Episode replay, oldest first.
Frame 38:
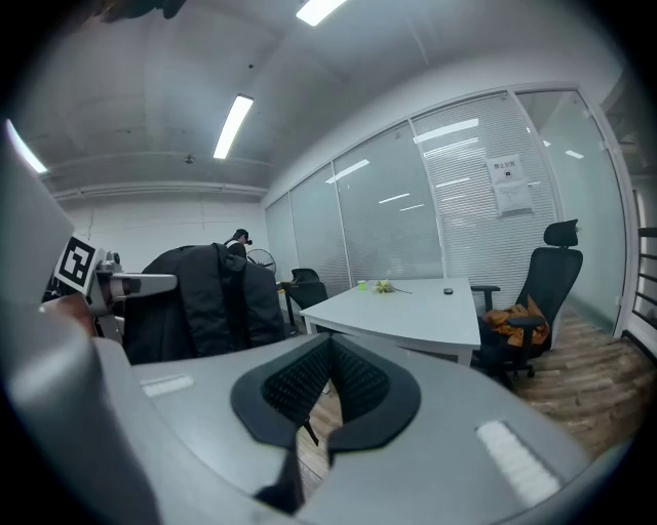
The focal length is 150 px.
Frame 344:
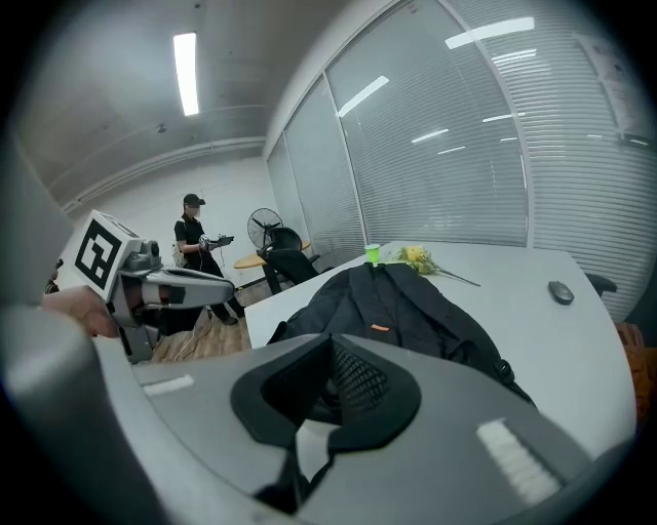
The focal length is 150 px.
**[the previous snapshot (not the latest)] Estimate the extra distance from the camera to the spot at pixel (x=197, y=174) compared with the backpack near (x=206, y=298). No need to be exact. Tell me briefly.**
About 214 cm.

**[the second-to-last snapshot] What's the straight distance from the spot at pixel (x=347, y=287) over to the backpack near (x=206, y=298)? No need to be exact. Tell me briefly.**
It comes to 187 cm.

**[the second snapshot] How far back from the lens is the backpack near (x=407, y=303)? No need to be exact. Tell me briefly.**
About 33 cm.

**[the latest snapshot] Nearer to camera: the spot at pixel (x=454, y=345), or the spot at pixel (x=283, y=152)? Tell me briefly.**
It looks like the spot at pixel (x=454, y=345) is nearer.

